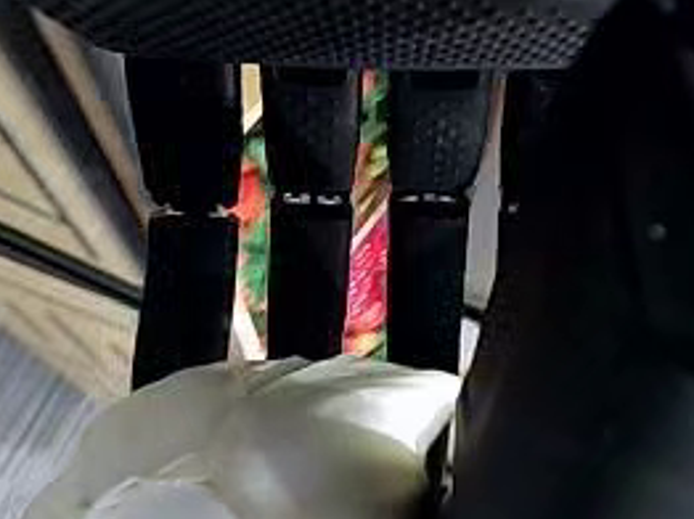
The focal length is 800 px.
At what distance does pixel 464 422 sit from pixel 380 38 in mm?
43

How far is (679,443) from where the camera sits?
52 mm

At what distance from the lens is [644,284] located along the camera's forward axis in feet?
0.162

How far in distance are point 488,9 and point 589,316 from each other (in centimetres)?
3.5

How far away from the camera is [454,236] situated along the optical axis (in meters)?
0.151

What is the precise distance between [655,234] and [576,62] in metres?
0.014

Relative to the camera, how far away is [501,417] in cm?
6.4

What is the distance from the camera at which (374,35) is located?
0.088m

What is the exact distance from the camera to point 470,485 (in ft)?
0.237

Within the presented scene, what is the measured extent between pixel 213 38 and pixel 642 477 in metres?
0.069

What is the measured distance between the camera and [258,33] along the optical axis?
9.3cm

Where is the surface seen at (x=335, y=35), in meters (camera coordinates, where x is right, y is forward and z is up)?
(-0.001, 0.090, 0.024)

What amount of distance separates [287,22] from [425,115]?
2.19 inches

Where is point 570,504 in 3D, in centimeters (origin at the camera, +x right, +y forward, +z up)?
(1.7, 6.0, -1.9)

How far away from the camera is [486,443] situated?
6.7 cm

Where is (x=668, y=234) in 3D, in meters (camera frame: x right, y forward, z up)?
(0.020, 0.048, 0.002)

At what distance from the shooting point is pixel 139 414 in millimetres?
97
